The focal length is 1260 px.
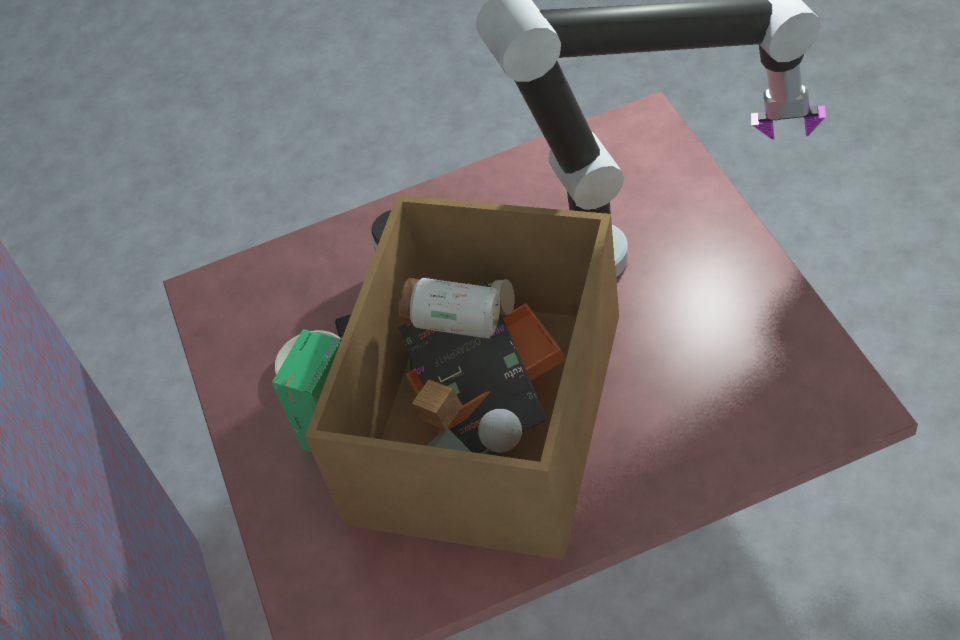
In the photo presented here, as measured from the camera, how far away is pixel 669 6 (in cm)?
159.2

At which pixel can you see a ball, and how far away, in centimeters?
(500, 430), 160.8 centimeters

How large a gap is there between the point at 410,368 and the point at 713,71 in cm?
175.2

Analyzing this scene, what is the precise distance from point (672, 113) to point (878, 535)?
917 mm

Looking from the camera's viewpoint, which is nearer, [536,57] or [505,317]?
[536,57]

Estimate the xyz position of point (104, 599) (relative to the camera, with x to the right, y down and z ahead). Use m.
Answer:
(-0.481, 0.358, 1.609)

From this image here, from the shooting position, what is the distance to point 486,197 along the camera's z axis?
2.019 m

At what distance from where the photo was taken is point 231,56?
3.537 m

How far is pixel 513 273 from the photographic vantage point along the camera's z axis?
1.797 metres

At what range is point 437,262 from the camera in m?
1.820

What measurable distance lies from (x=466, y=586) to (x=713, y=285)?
585 mm

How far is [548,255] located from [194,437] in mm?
1273

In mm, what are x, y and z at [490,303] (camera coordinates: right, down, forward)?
(14, -21, 1618)

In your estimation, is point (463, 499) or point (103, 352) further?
point (103, 352)

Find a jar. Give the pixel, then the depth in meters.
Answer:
[450, 307], 1.623 meters

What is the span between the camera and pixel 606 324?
1728 mm

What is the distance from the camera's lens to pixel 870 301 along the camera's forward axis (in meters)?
2.713

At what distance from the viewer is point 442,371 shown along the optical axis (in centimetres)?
170.1

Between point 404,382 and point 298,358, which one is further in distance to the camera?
point 404,382
